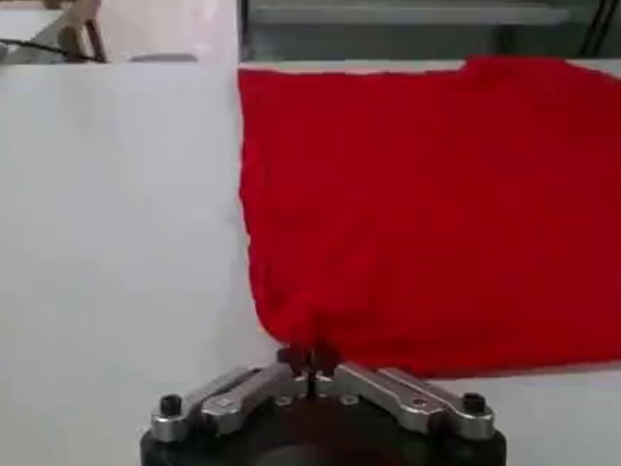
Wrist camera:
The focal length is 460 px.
The camera is separated from point <167, 337> by 23.6 centimeters.
The range from the camera to point <379, 11> is 128.1 centimeters.
Measured from the camera, point <111, 215> is 32.3 centimeters away.
The range from the camera to point <348, 269> is 27.7 centimeters.
Point <336, 296> appears at a camera distance of 25.4 centimeters.
Point <270, 214> is at a depth of 32.5 centimeters.
